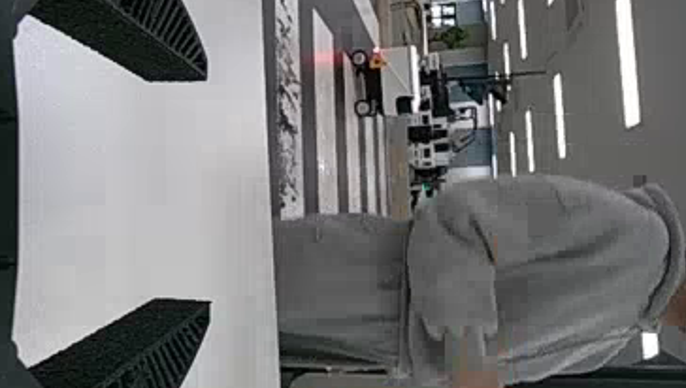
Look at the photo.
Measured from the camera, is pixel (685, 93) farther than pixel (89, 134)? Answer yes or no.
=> Yes
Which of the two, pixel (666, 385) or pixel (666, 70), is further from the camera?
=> Pixel (666, 70)
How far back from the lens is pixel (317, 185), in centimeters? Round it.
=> ~316 centimeters
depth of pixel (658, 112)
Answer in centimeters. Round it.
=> ~318 centimeters
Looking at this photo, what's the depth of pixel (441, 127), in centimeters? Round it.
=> ~965 centimeters
